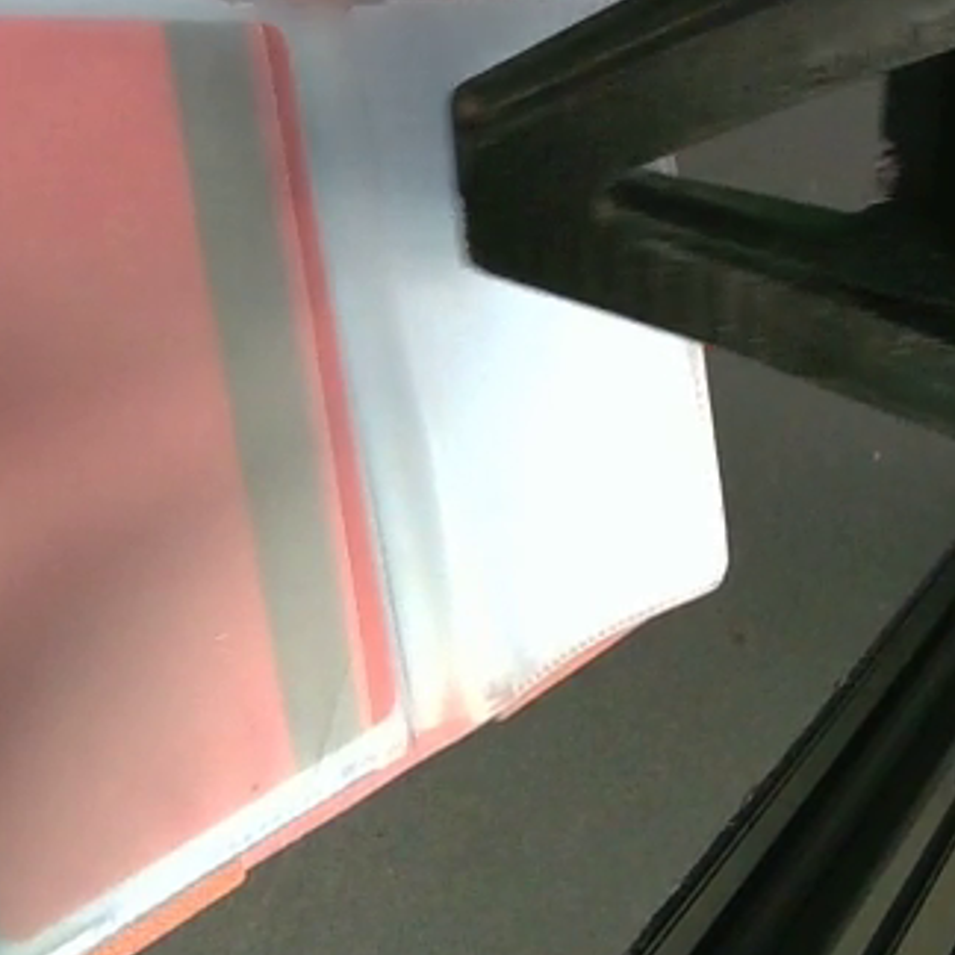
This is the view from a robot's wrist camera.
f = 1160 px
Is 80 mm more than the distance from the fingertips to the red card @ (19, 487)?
Yes
